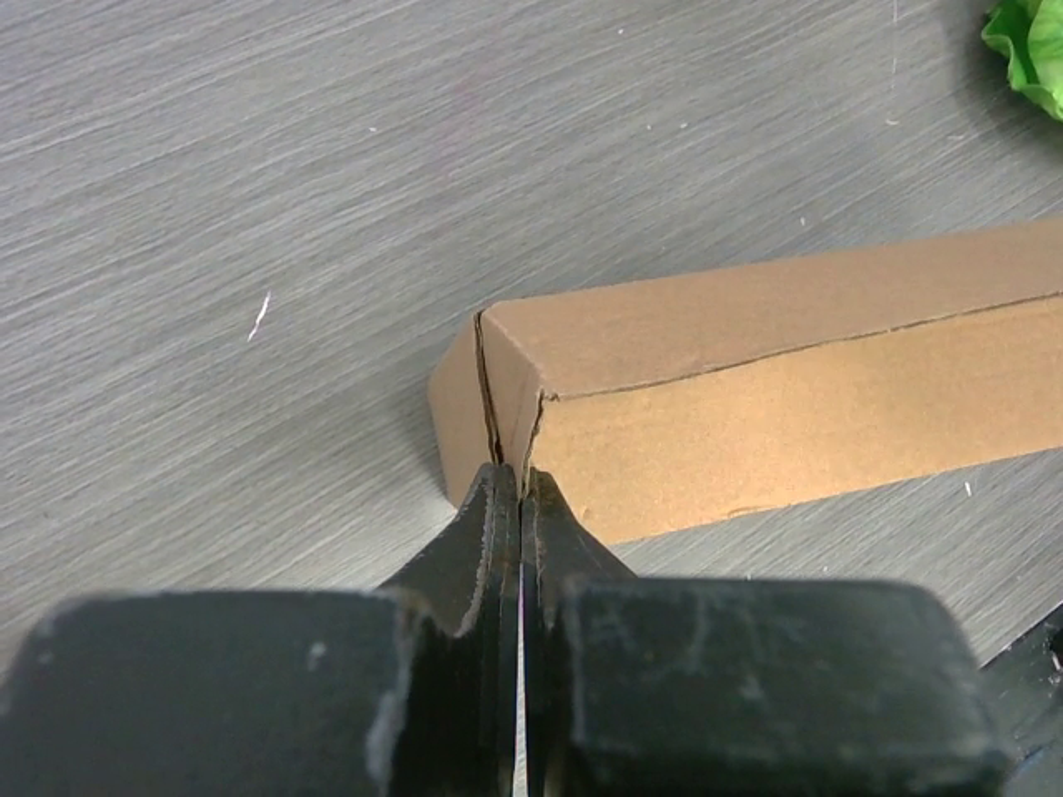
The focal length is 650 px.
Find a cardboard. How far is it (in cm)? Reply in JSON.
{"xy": [681, 402], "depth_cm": 15.6}
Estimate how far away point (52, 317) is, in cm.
29.6
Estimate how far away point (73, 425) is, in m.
0.295
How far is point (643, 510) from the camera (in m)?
0.161
